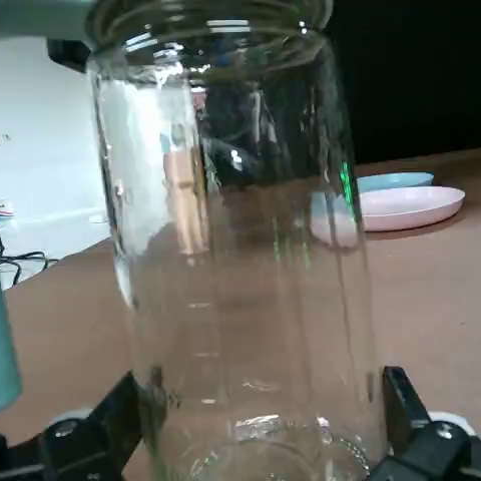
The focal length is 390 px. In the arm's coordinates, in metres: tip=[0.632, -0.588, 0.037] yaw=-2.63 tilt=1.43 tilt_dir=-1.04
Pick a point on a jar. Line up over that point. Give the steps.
Jar: pixel (225, 145)
Spot straight below the gripper: (286, 446)
Gap right in the picture ~ 0.006 m (measured in the arm's xy plane; from this camera angle, the point appears left of the landing spot)
Gap up in the picture ~ -0.030 m (measured in the arm's xy plane; from this camera angle, the point appears above the landing spot)
Picture right, in the arm's axes = (cos(yaw), sin(yaw)) = (cos(-2.63), sin(-2.63)) = (-0.872, -0.490)
Picture up, in the arm's axes = (-sin(yaw), cos(yaw)) = (0.490, -0.872)
Move = gap right * picture right + gap up * picture up = 0.006 * (-0.872, -0.490) + (-0.030) * (0.490, -0.872) = (-0.020, 0.023) m
Target = tip + move = (0.632, -0.588) + (-0.020, 0.023) = (0.612, -0.565) m
Length of the move = sqrt((-0.020)**2 + 0.023**2) = 0.030 m
Lined up already (within 0.02 m)? 0.030 >= 0.02, so no
